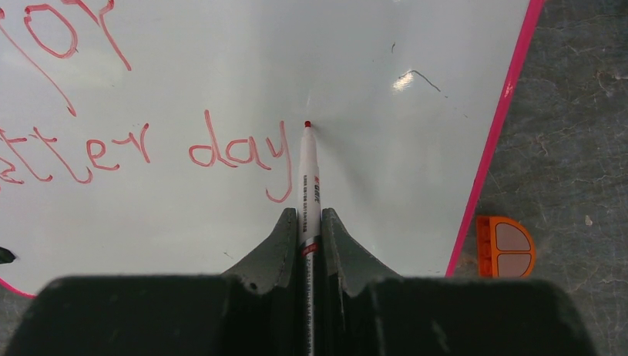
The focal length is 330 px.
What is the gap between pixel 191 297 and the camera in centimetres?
3.3

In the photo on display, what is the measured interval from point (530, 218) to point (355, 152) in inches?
9.25

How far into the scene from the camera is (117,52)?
0.162 meters

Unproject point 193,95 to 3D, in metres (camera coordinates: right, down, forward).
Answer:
(-0.064, -0.044, 0.176)

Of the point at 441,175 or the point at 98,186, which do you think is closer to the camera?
the point at 441,175

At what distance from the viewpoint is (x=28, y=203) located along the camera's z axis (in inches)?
9.43

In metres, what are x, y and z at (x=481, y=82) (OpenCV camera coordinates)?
(0.083, -0.047, 0.163)

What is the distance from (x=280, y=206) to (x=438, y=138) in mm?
110

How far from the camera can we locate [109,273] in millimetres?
296

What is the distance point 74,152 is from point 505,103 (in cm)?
25.1

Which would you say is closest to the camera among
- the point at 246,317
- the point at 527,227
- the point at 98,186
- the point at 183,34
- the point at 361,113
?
the point at 246,317

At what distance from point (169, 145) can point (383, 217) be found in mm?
146

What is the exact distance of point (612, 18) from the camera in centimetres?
33.4

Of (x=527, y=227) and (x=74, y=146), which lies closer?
(x=74, y=146)

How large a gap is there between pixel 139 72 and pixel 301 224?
4.62 inches

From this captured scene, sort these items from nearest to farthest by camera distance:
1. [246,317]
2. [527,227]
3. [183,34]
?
1. [246,317]
2. [183,34]
3. [527,227]

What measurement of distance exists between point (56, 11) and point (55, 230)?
7.11 inches

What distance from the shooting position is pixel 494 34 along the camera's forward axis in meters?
0.148

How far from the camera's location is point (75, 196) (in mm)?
233

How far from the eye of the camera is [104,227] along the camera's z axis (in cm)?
25.4

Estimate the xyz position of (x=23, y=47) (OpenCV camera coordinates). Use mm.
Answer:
(-143, -64, 163)

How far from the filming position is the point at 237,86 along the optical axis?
17.1 centimetres

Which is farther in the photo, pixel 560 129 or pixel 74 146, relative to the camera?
pixel 560 129
